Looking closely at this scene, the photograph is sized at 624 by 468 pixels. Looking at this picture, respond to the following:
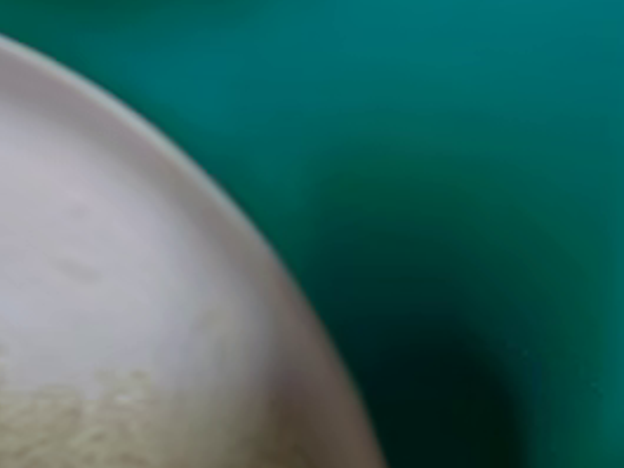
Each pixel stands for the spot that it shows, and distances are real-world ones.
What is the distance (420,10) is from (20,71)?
61 millimetres

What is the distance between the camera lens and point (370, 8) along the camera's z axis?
12.1cm

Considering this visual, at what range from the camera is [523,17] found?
11.8 cm

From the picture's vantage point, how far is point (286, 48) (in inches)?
4.81

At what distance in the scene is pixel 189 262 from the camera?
0.12 meters

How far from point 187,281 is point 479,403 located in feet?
0.16

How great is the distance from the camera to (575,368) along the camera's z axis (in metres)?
0.12

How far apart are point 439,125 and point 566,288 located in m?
0.03

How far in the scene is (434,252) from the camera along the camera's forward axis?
119mm

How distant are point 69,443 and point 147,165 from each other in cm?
4.6

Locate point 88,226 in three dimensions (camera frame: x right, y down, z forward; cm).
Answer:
(-3.5, -0.1, 11.9)

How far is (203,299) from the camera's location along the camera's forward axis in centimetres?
11.7

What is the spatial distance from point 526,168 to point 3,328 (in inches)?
3.38

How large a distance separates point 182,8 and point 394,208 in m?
0.05

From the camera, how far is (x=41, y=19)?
127 millimetres

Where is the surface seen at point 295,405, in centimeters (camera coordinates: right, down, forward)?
(-0.3, 2.7, 11.9)

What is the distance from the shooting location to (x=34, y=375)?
12.1 cm

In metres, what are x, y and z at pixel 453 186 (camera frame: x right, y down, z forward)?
(0.022, -0.007, 0.119)
